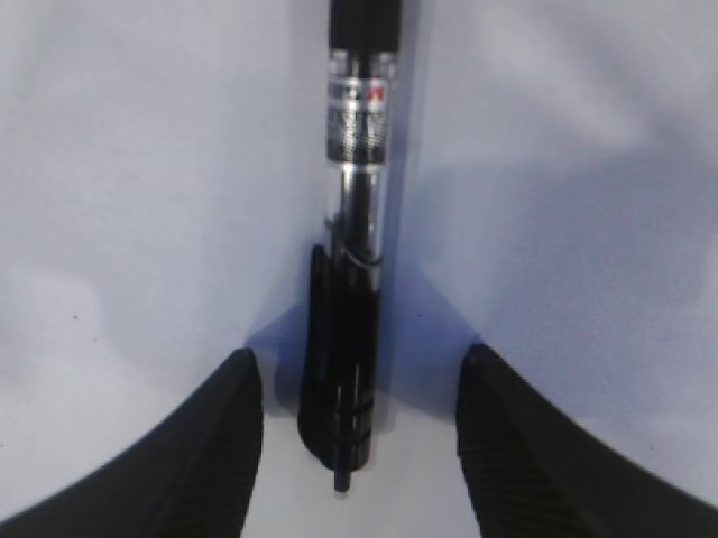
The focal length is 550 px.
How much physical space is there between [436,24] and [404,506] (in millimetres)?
108

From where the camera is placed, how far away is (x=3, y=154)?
0.106 m

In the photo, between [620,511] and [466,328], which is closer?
[620,511]

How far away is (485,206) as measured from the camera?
0.342ft

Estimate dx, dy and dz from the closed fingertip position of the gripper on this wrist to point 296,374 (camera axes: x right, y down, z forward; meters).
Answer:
(-0.013, 0.003, 0.000)

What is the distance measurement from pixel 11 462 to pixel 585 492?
0.136 m

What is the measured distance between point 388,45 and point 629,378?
0.084 m

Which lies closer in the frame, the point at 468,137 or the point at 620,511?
the point at 620,511

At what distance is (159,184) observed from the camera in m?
0.107

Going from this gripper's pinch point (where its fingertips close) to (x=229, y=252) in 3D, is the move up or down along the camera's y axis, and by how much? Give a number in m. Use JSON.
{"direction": "up", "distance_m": 0.025}

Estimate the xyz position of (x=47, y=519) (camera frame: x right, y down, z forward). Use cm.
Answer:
(-3.5, 3.1, 6.2)

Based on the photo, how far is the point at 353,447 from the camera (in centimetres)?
11.7

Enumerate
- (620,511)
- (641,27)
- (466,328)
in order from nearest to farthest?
(620,511) < (641,27) < (466,328)

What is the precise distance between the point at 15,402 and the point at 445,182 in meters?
0.112

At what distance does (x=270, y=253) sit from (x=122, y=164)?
1.28 inches

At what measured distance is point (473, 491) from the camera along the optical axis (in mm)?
108

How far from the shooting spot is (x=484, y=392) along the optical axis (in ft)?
0.323

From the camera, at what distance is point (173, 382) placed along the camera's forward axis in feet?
0.408

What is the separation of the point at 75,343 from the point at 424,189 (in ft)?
0.274

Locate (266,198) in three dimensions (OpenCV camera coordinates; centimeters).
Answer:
(-1.8, -1.0, 10.6)

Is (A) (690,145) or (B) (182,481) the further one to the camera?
(A) (690,145)

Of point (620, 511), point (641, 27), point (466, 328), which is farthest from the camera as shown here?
point (466, 328)

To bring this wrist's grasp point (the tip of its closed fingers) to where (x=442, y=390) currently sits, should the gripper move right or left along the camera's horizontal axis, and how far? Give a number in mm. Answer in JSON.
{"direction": "right", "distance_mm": 19}

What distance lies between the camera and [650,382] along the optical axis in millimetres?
117

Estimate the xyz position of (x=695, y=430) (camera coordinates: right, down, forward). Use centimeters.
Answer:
(7.3, 4.0, 12.0)

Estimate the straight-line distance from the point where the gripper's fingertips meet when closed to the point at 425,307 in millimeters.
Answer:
21

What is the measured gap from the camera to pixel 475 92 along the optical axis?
0.096 m
